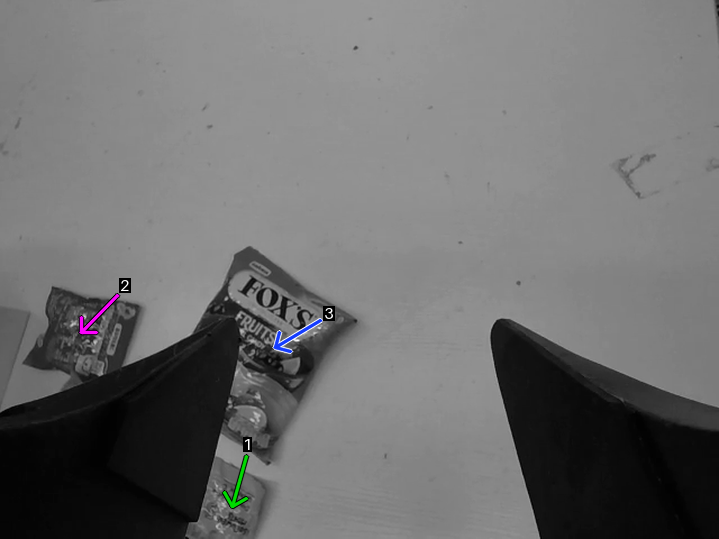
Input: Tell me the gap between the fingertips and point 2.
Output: 16.4 inches
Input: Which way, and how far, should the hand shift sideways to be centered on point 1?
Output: Left by 4.7 inches
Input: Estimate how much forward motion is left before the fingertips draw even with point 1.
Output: 0.4 inches
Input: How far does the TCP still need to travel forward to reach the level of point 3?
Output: 4.6 inches
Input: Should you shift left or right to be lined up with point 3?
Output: Left
